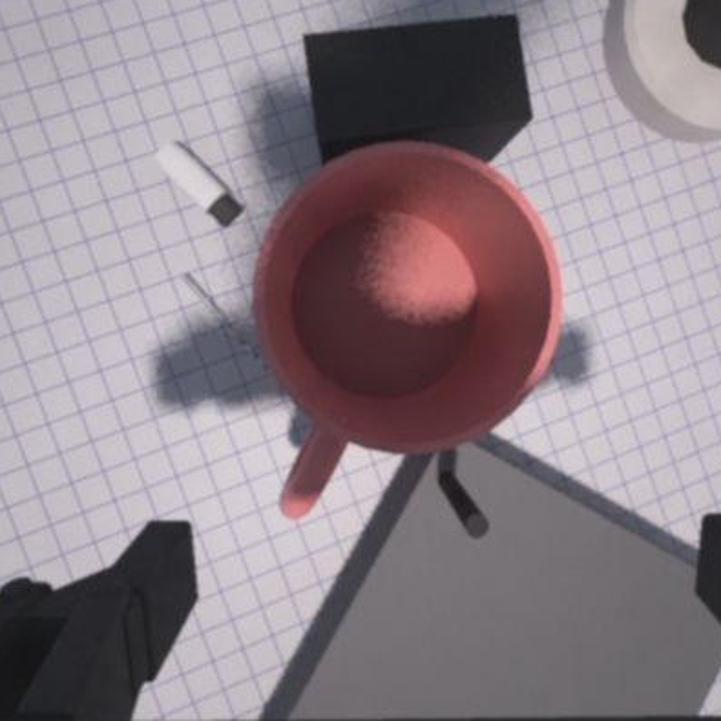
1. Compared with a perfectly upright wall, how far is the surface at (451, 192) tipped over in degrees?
0
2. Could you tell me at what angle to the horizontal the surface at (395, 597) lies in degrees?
0
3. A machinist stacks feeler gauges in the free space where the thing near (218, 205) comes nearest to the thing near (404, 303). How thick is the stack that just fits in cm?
3
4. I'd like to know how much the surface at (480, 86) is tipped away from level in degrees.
0
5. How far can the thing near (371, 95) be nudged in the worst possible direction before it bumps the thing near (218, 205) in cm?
4
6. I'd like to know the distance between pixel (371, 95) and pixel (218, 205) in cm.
8
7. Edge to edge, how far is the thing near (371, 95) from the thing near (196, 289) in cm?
7
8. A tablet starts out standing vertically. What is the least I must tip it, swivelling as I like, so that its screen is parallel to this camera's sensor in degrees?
84
